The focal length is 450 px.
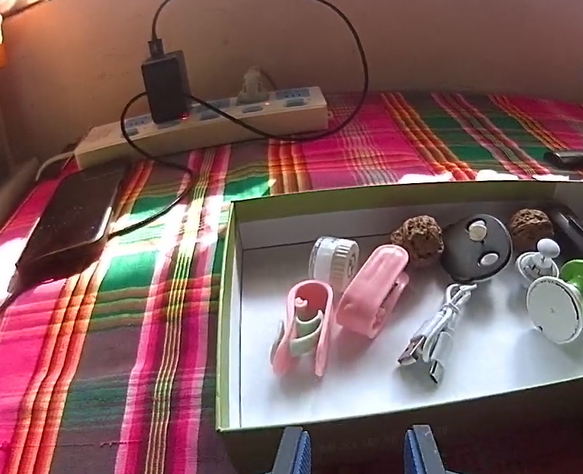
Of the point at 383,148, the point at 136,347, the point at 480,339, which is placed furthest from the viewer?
the point at 383,148

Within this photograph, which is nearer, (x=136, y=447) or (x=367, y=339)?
(x=136, y=447)

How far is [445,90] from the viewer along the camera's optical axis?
526 mm

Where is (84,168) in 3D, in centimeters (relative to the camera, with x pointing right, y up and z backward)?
(-20.7, 7.5, -41.3)

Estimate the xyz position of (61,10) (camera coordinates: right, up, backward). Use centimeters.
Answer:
(-27.9, 28.2, -43.4)

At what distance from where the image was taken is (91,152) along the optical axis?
16.24 inches

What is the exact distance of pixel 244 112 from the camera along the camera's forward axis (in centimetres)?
42.1

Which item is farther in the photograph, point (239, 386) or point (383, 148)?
point (383, 148)

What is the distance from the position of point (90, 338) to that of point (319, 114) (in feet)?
0.946

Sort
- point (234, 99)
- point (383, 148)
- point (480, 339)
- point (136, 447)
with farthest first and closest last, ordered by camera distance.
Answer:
point (234, 99) > point (383, 148) > point (480, 339) > point (136, 447)

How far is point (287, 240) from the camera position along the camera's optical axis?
265 millimetres

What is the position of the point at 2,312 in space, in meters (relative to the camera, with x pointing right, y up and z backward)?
(-0.199, -0.039, -0.255)

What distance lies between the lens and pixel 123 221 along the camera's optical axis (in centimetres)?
32.3

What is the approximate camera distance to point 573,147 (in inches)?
15.19

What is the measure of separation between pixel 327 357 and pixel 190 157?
275 mm

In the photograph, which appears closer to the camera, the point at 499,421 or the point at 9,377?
the point at 499,421

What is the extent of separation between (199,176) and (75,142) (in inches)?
10.26

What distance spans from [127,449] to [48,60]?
48.7 centimetres

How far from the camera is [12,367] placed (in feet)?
0.711

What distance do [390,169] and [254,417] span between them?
0.775 feet

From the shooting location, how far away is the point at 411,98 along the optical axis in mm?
501

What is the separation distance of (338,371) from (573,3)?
1.862ft

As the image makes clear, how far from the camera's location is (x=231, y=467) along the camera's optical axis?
15.7 cm
